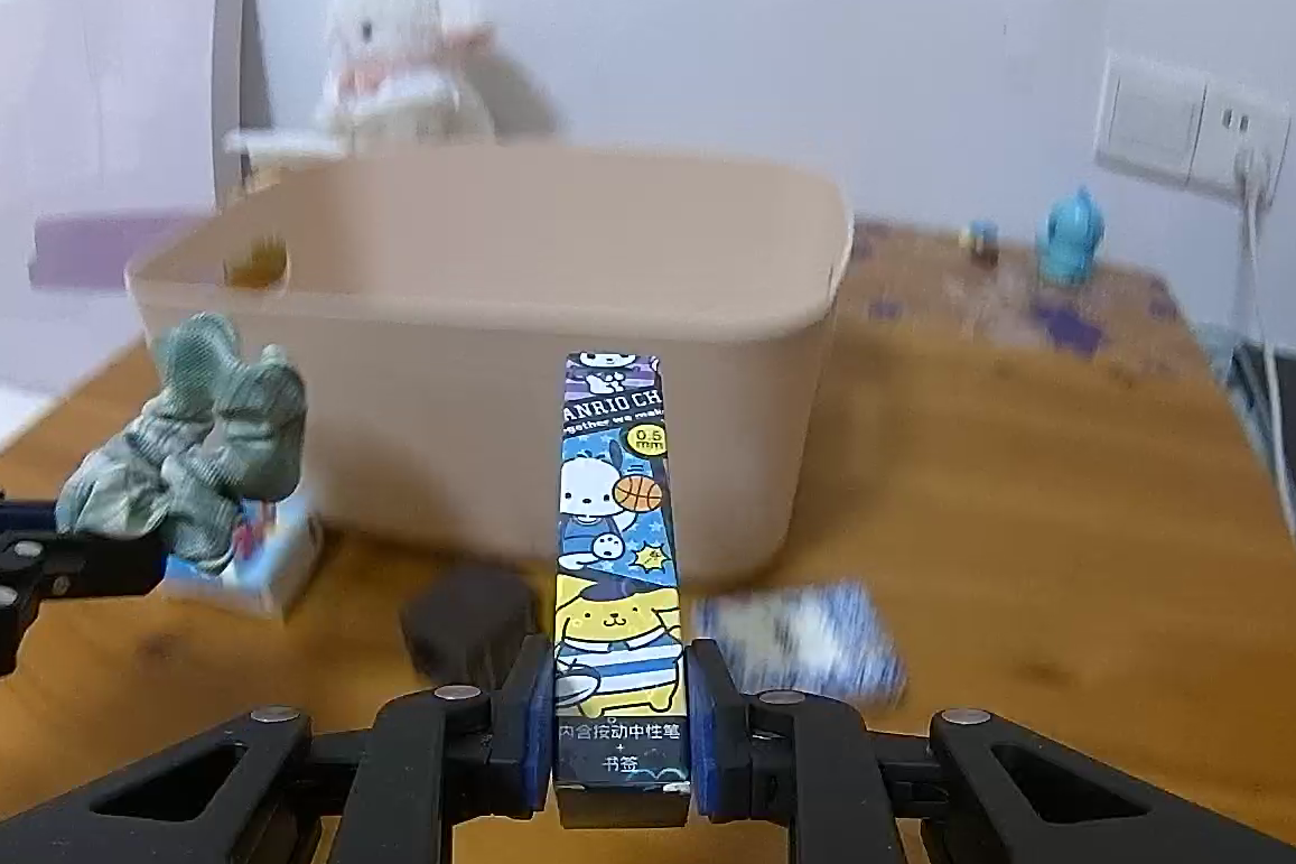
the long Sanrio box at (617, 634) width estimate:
2cm
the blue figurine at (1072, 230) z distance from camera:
54cm
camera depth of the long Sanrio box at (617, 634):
13cm
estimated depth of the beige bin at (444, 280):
47cm
